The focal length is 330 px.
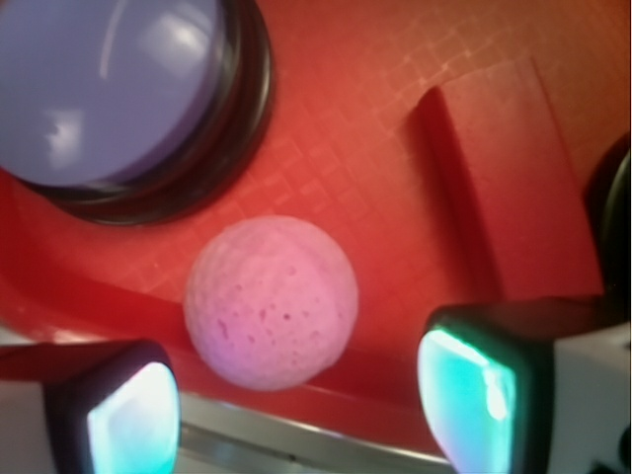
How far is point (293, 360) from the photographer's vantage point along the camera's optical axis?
66mm

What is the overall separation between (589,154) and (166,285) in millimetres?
134

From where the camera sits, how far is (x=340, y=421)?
0.08 metres

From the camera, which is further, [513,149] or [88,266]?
[88,266]

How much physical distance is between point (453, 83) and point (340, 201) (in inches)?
1.65

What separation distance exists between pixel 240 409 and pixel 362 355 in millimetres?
38

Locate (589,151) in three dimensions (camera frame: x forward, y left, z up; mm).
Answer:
(89, -86, 27)

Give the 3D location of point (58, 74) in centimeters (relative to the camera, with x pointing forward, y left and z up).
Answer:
(6.6, 5.3, 3.7)

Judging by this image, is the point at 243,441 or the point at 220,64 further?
the point at 243,441

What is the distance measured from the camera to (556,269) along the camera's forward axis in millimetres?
78

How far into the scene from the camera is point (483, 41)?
91 millimetres

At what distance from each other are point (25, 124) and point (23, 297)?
0.05m

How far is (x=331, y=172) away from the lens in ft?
0.31

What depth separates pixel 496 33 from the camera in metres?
0.09

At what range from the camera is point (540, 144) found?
0.08 metres

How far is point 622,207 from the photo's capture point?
7.9 centimetres

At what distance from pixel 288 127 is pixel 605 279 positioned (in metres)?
0.10

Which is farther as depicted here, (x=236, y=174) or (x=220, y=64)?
(x=236, y=174)

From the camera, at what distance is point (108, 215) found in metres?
0.09

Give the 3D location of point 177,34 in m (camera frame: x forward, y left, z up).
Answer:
(0.067, 0.026, 0.045)

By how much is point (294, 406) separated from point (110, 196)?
72mm
